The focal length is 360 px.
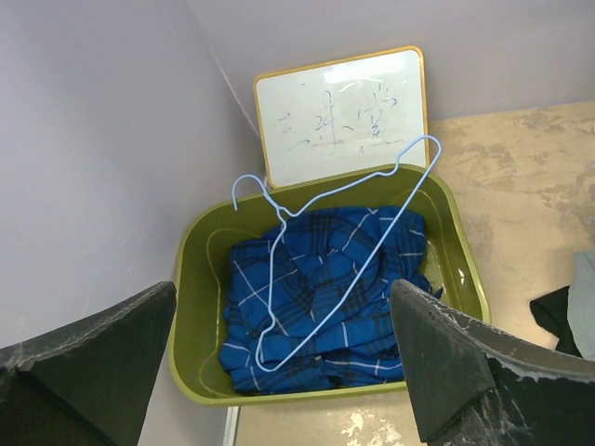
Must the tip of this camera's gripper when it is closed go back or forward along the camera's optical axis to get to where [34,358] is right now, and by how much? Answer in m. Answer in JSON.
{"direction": "back", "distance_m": 0.078}

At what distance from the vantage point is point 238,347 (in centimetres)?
54.3

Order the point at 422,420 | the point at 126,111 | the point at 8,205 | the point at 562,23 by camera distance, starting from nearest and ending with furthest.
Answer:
the point at 422,420, the point at 8,205, the point at 126,111, the point at 562,23

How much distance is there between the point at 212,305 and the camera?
56.4 centimetres

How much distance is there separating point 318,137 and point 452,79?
254 mm

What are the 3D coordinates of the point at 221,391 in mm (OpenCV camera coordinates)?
(-107, 221, 479)

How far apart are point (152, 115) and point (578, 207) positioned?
0.643 m

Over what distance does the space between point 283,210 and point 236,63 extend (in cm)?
30.5

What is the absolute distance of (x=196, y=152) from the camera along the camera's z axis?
0.573 meters

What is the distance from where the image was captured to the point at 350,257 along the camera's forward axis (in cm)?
53.4

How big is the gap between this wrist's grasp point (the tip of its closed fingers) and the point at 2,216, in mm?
282

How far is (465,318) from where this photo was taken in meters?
0.099

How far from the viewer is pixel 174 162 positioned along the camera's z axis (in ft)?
1.695

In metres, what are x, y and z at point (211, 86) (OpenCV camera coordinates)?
(-0.156, -0.240, 0.620)

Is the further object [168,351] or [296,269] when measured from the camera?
[296,269]

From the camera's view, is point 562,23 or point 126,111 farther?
point 562,23

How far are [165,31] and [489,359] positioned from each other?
0.574 metres

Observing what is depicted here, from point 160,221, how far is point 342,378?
32.5 centimetres

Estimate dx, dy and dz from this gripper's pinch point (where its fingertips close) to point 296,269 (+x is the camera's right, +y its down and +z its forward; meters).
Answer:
(-0.002, 0.045, 0.432)

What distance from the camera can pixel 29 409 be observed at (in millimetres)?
67

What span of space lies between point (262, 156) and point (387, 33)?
0.366m

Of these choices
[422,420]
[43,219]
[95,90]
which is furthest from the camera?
[95,90]

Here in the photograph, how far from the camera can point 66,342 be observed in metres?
0.081

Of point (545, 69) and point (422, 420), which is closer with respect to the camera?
point (422, 420)

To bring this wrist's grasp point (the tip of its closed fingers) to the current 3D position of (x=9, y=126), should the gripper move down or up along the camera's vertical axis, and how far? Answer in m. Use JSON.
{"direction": "up", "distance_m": 0.109}

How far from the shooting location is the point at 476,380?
76 millimetres

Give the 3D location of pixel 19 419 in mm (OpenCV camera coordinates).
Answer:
(-51, 35, 65)
